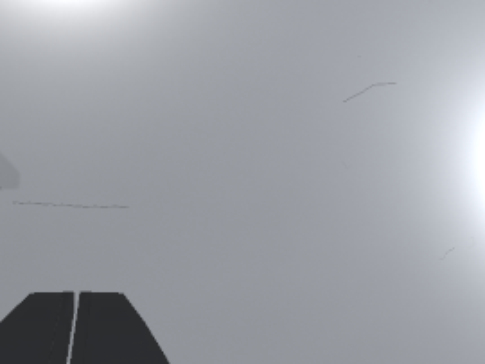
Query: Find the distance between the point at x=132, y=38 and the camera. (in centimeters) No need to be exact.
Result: About 14 cm
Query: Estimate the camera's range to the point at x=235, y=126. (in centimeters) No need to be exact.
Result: About 15 cm
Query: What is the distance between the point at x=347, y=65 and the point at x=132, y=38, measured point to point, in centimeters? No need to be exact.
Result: About 5 cm
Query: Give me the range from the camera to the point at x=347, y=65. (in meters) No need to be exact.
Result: About 0.15 m
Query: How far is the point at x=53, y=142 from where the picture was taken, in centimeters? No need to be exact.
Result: About 15 cm
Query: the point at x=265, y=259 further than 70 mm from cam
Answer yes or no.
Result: Yes
